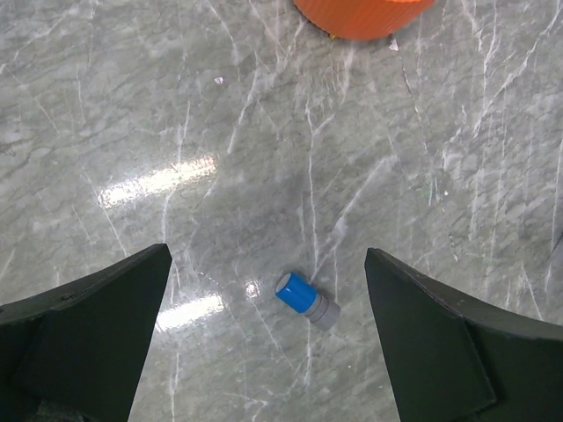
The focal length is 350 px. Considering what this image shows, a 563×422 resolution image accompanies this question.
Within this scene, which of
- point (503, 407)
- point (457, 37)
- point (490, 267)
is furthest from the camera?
point (490, 267)

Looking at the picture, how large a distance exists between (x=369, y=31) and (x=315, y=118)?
0.086 meters

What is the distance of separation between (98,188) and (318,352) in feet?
0.863

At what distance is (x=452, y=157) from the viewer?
36.0cm

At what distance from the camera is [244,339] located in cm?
33.7

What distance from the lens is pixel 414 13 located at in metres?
0.271

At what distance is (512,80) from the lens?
0.366m

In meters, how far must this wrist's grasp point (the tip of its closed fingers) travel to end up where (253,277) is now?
0.191

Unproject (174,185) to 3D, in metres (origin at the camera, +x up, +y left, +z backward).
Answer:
(0.026, 0.097, -0.314)

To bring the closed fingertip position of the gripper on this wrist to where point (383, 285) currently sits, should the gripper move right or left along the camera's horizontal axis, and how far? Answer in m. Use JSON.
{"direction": "right", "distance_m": 0.043}

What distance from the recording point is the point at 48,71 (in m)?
0.289

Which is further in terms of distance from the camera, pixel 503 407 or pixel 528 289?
pixel 528 289

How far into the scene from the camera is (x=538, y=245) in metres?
0.387

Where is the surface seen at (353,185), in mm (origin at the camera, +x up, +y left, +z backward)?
(27, -73, -344)

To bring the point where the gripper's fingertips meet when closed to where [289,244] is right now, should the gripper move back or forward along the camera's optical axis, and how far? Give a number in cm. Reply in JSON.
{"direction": "forward", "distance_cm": 18.8}

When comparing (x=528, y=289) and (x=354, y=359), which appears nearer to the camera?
(x=354, y=359)

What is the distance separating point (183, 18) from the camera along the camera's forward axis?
1.000 ft

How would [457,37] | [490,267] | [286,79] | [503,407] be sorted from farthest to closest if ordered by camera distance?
[490,267], [457,37], [286,79], [503,407]

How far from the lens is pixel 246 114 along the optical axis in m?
0.321

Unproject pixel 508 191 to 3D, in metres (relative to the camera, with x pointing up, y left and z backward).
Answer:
(0.024, -0.251, -0.375)

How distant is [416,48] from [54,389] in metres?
0.387

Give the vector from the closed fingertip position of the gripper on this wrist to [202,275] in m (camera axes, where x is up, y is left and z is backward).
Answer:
(-0.041, 0.067, -0.176)

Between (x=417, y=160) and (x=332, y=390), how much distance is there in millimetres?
255

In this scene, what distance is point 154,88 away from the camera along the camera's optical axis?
30.5 cm

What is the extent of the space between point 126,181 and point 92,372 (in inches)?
9.59

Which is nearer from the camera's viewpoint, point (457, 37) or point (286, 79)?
point (286, 79)

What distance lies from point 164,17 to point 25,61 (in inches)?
4.80
